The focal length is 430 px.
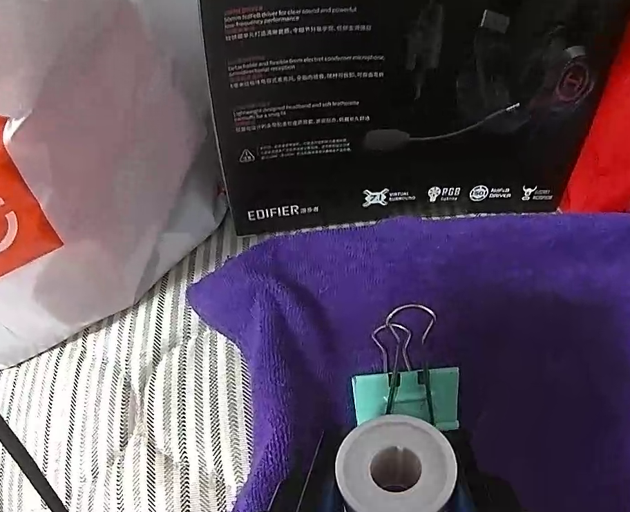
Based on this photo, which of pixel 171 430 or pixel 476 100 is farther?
pixel 476 100

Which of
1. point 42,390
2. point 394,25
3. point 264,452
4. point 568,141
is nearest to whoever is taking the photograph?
point 264,452

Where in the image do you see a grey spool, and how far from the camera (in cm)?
(395,481), 9.5 cm

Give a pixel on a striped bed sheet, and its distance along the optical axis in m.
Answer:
(76, 443), 0.167 m

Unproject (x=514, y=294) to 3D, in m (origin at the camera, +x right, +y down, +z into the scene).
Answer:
(0.100, 0.018, 0.197)

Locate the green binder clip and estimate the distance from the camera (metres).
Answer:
[405, 394], 0.150 metres

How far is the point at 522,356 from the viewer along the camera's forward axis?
0.175 metres

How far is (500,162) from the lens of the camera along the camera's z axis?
0.733 feet

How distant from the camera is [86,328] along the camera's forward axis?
212mm

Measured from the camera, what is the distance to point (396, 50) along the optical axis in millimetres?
175

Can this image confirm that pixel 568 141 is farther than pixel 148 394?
Yes

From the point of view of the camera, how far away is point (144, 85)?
0.508ft

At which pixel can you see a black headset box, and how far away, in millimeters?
(421, 42), 172 millimeters

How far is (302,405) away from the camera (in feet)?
0.469

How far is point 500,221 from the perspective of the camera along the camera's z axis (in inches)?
7.64

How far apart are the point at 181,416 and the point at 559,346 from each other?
18.2 centimetres

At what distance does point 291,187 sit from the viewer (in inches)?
8.88

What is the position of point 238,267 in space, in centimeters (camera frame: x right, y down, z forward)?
(-3.2, 0.4, 17.8)

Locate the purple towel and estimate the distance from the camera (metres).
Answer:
[573,353], 0.174 metres

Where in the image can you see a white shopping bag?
[0,132]

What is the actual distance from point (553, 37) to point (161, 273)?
0.236 m

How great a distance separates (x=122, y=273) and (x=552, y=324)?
21.5 centimetres

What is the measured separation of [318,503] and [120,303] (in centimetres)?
16.8
